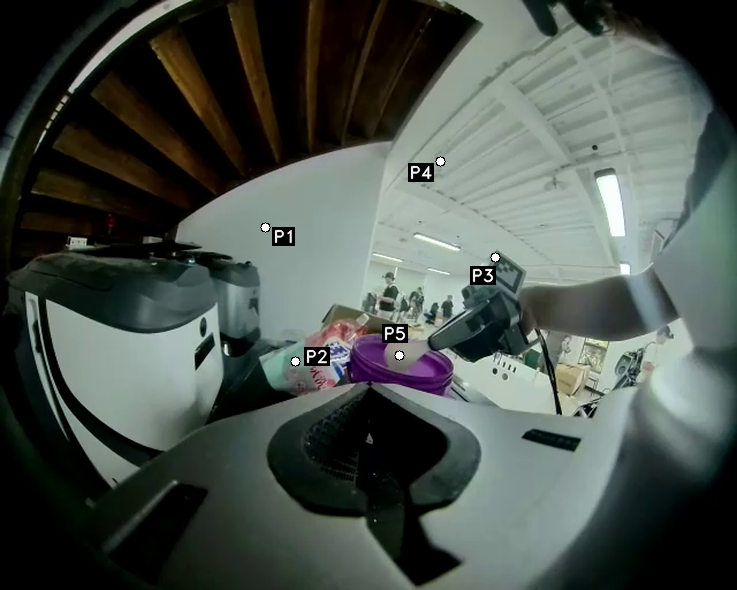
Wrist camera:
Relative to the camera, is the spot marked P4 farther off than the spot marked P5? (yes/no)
Yes

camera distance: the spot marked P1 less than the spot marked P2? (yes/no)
No

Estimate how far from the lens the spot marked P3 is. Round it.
Around 24 centimeters

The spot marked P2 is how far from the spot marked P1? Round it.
Around 131 centimeters

